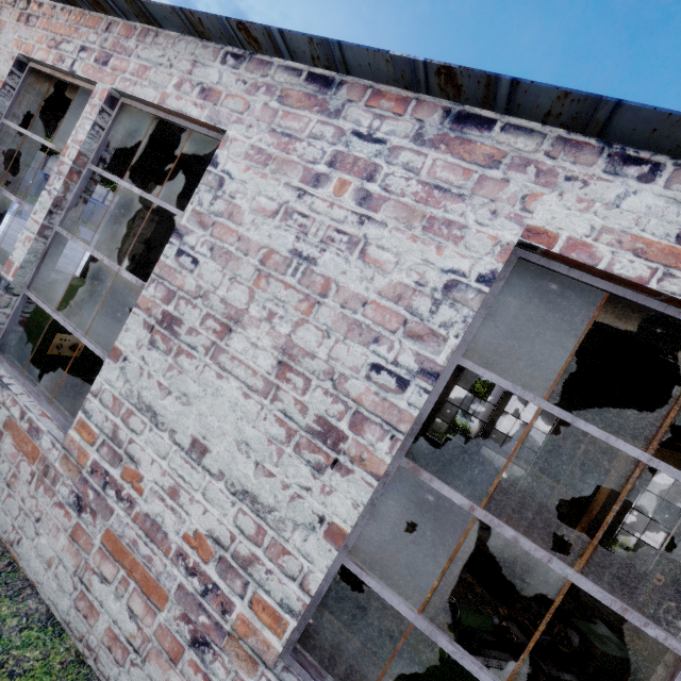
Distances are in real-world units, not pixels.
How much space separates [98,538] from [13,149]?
11.9 meters

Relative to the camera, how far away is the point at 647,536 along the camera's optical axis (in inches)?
742

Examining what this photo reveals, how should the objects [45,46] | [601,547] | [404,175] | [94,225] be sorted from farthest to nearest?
[94,225] → [601,547] → [45,46] → [404,175]

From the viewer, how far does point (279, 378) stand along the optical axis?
2.48 meters

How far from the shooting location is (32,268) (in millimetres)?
3744

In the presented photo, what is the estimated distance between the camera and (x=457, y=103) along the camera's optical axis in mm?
2334

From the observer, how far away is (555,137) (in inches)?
82.7

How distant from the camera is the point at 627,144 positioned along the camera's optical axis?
6.45ft

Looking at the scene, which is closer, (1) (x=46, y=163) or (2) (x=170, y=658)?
(2) (x=170, y=658)

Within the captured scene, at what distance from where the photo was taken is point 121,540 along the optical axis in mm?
2736

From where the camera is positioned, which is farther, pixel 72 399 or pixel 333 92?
pixel 72 399

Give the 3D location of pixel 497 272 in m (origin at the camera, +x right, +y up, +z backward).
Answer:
(0.97, 0.42, -2.11)

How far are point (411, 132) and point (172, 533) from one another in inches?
136

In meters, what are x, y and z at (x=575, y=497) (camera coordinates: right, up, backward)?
(8.08, -5.41, -11.73)

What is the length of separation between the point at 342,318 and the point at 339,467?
3.29 ft

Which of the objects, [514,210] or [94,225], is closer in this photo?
[514,210]

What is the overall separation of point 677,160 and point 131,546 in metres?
4.47

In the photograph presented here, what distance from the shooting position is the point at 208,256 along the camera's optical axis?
284cm

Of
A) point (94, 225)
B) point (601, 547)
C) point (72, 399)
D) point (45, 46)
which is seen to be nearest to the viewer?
point (45, 46)

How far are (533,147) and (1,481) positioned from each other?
17.3 ft

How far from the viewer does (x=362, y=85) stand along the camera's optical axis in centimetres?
259

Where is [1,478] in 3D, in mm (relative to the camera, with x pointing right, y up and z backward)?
(-3270, -1329, -3285)

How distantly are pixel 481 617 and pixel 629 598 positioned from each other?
42.0 feet
